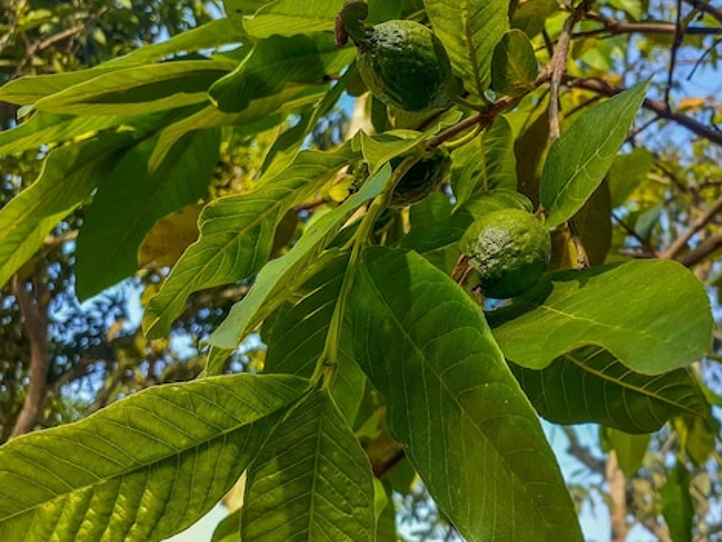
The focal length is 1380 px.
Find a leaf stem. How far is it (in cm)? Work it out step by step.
Pixel: (350, 273)
Edge pixels: (314, 384), (407, 157)
Size in pixels = sqrt((407 - 314)**2 + (384 - 157)**2) = 245 px
Real size ~ 11.8 cm
Distance from the camera = focal length * real size / size in pixels = 1380 * 11.8 / 245 = 66.5 cm
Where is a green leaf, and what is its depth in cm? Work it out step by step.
Pixel: (613, 322)
Edge pixels: (491, 324), (710, 311)
Size in pixels = sqrt((710 - 491)**2 + (324 - 311)**2) = 219 px
Real size ~ 9.6 cm
Distance from the camera = focal length * real size / size in pixels = 1380 * 9.6 / 219 = 60.5 cm
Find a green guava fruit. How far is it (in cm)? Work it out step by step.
Pixel: (508, 251)
Edge pixels: (496, 297), (518, 210)
Size in pixels = sqrt((518 - 496)**2 + (297 - 210)**2) = 90 px
Real size ~ 4.2 cm
Distance from the camera = focal length * real size / size in pixels = 1380 * 4.2 / 90 = 64.4 cm
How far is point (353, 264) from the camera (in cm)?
66.4
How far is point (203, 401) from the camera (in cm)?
61.0
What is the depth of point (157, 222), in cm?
90.7
